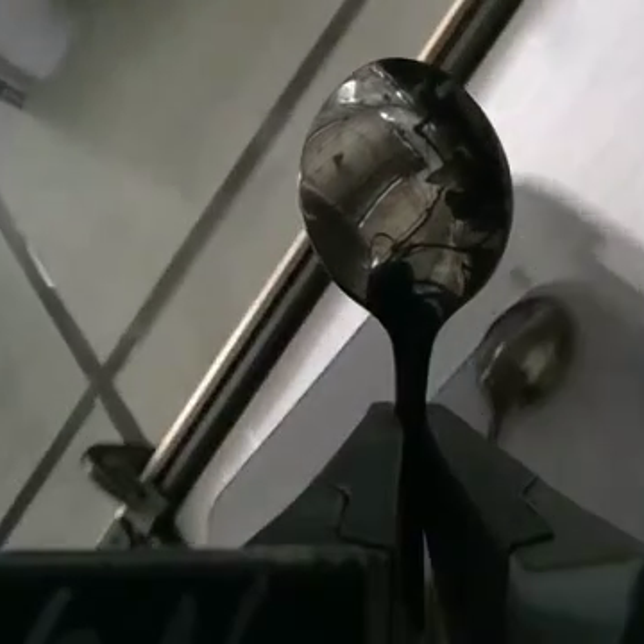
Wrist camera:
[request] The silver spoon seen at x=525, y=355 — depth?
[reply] From where the picture was taken, the silver spoon seen at x=525, y=355 is about 260 mm away.
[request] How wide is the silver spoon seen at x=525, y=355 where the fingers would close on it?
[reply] The real-world width of the silver spoon seen at x=525, y=355 is close to 53 mm.
